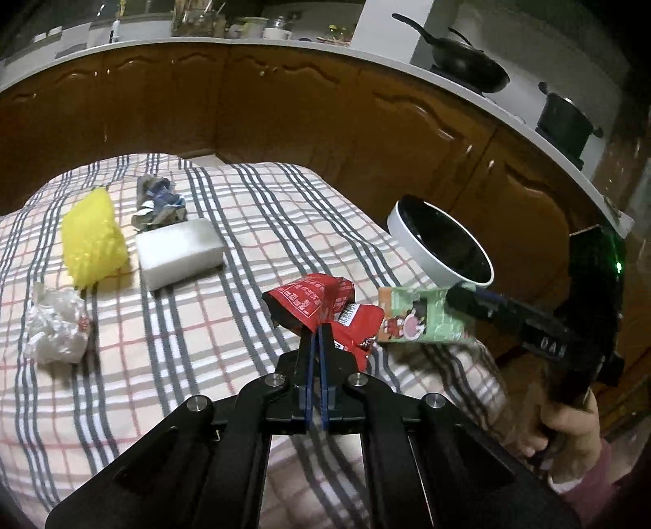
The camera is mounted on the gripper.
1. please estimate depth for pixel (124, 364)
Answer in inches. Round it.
6 inches
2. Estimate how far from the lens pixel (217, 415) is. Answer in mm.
65 millimeters
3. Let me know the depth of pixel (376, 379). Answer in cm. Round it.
8 centimeters
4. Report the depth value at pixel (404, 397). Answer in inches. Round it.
3 inches
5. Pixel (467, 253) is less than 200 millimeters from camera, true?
No
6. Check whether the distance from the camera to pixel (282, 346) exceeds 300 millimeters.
No
